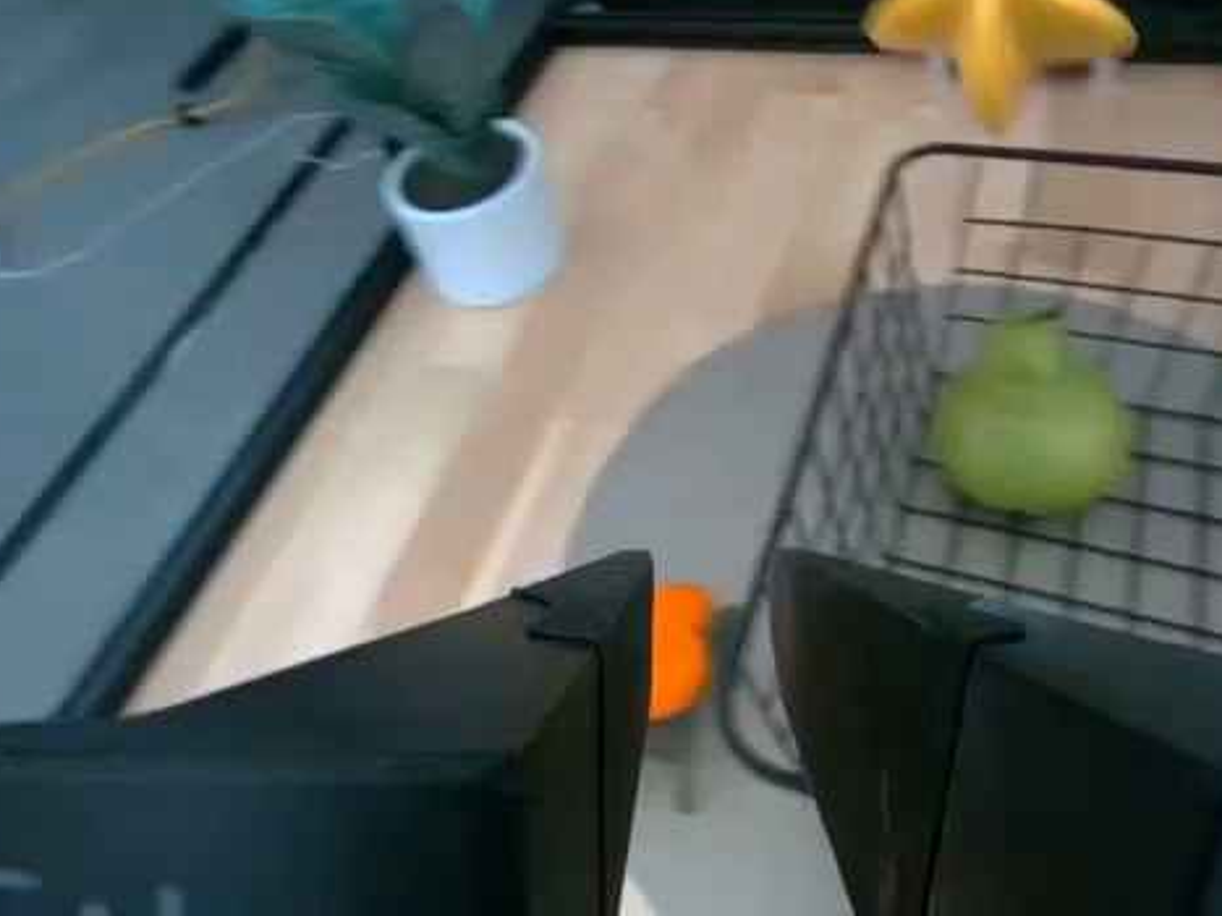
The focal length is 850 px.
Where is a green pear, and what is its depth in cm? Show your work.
Position in the image: (1032, 440)
Edges: (975, 362), (1088, 506)
Span in pixels = √((1088 − 975)² + (506 − 362)²) = 183 px
Actual span ≈ 7.7 cm
Depth = focal length × actual span / span in pixels = 850 × 7.7 / 183 = 35.8 cm
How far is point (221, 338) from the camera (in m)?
1.819
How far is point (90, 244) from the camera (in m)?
2.156
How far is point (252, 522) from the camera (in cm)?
47.1
